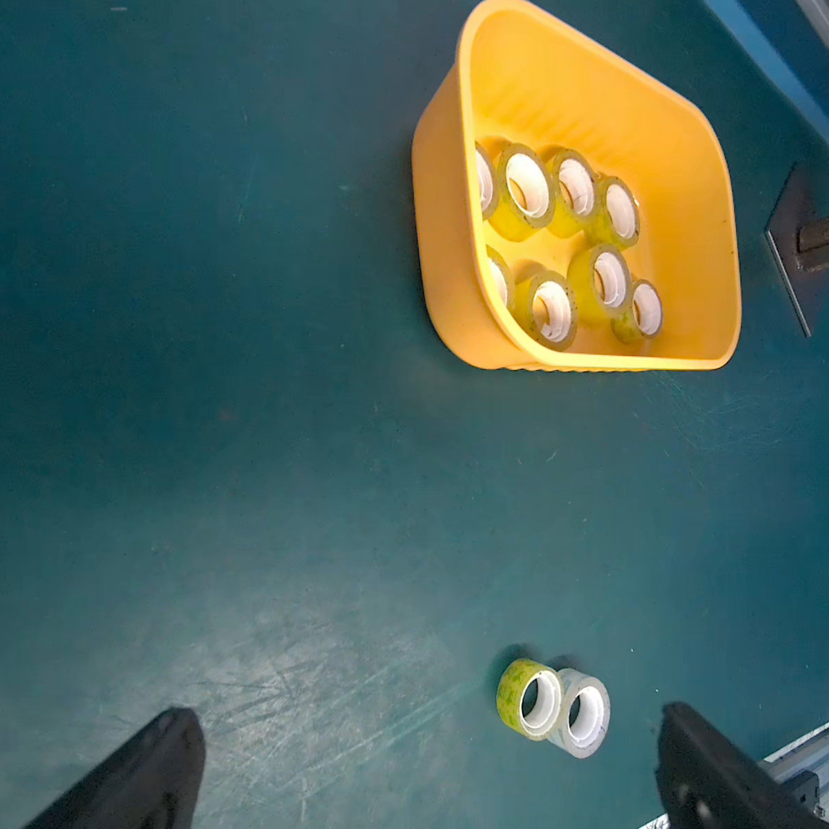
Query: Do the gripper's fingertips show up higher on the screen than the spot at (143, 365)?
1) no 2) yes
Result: 1
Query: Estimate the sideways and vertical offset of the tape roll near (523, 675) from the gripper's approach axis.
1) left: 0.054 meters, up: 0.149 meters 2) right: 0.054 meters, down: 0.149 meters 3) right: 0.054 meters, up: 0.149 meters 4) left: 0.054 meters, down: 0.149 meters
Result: 2
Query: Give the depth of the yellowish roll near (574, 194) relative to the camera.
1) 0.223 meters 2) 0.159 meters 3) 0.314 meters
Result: 3
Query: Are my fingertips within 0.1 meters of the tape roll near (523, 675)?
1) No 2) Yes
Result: 1
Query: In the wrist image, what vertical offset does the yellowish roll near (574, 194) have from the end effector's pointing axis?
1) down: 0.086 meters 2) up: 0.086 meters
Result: 2
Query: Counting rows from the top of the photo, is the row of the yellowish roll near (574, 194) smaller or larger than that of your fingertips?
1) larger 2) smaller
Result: 2
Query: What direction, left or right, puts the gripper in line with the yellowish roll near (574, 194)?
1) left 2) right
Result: 2
